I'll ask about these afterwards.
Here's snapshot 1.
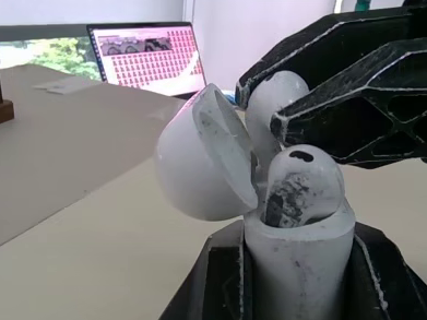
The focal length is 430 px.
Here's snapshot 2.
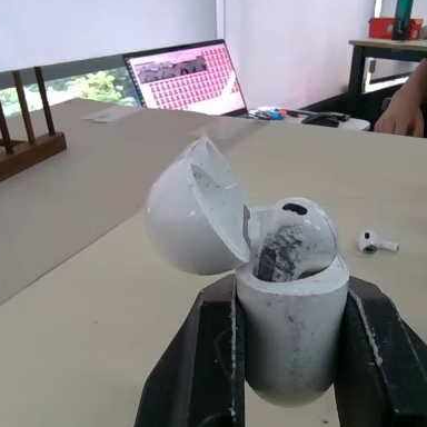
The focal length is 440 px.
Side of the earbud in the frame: right.
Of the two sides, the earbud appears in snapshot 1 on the right.
